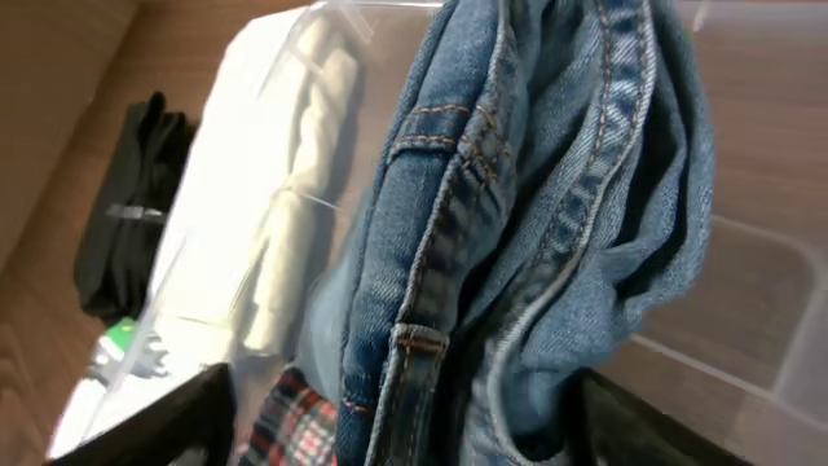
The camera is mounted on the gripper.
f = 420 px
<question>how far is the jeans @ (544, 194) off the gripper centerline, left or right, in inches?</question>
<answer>1.1 right</answer>
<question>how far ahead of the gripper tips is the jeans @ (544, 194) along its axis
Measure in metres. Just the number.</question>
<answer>0.012</answer>
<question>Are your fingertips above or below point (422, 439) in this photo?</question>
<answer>above</answer>
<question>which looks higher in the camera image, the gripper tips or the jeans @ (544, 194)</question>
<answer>the jeans @ (544, 194)</answer>
